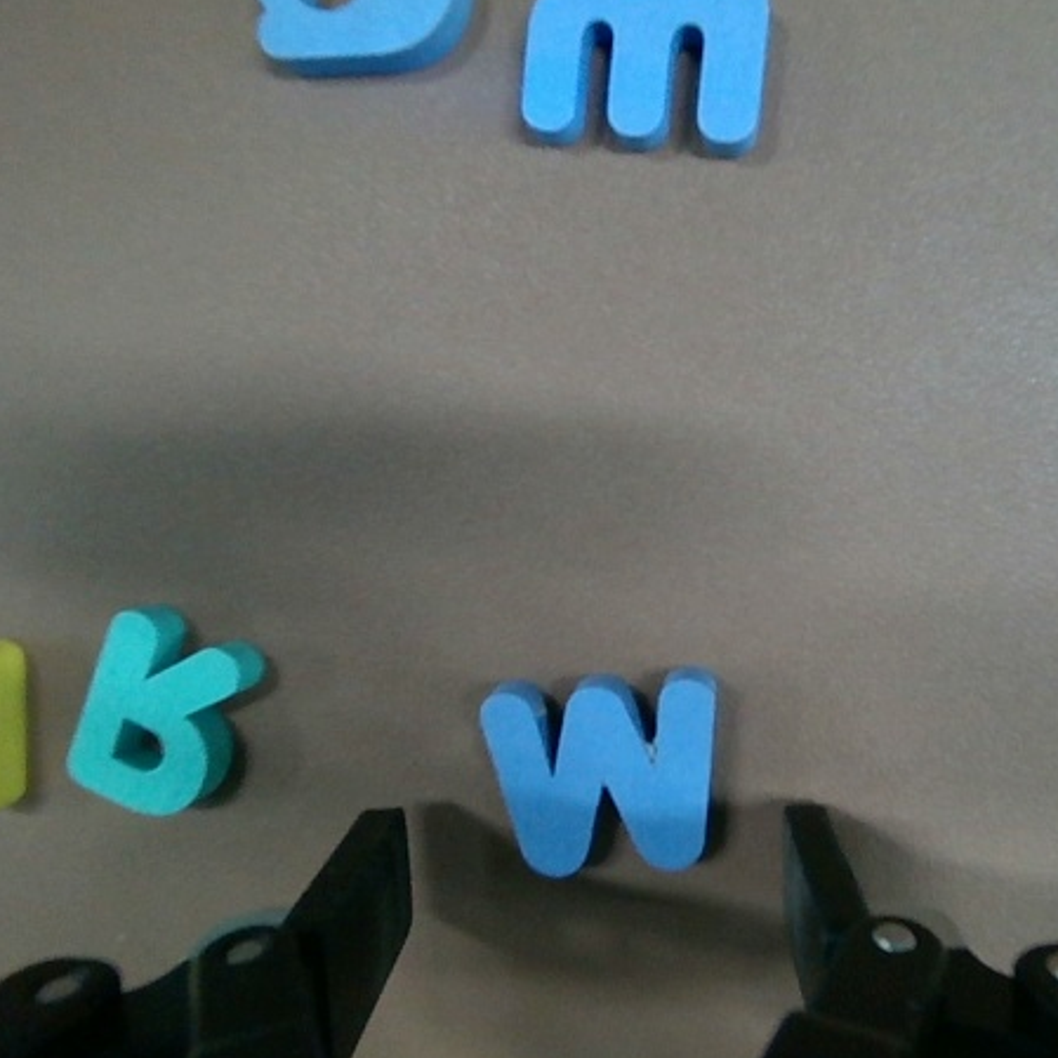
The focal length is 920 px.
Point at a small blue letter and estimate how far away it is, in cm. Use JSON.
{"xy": [406, 15], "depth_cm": 14.2}
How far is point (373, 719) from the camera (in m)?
0.159
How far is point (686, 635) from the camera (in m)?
0.151
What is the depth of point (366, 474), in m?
0.156
